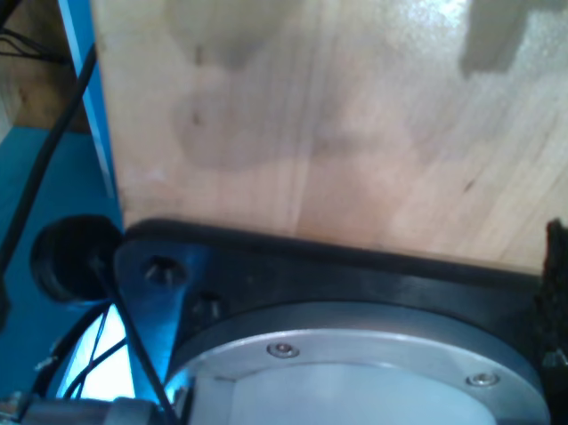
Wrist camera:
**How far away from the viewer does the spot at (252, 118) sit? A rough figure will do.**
The camera is 11 cm from the spot at (252, 118).

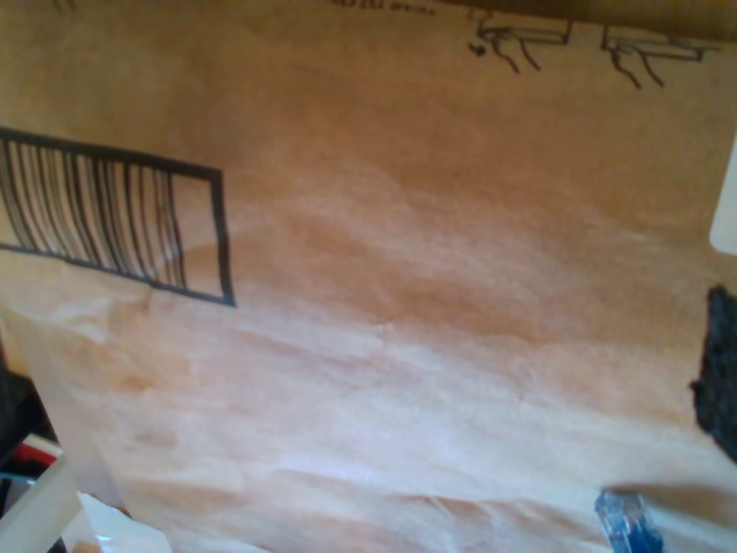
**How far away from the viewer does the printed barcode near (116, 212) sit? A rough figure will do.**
The camera is 18 cm from the printed barcode near (116, 212).

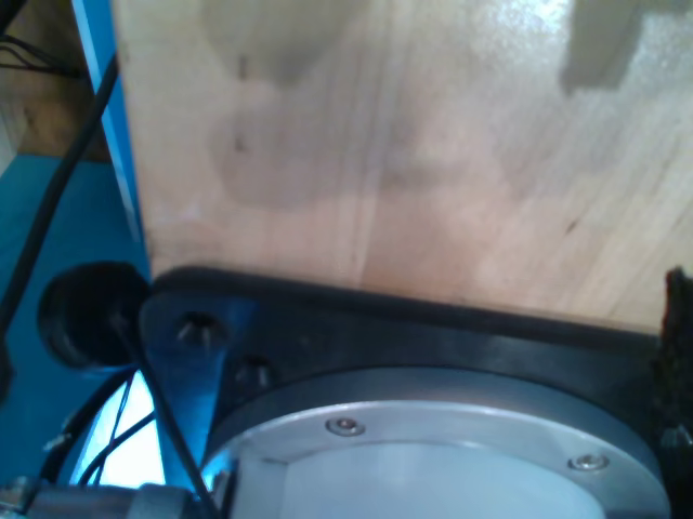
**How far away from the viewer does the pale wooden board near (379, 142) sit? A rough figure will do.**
The camera is 11 cm from the pale wooden board near (379, 142).

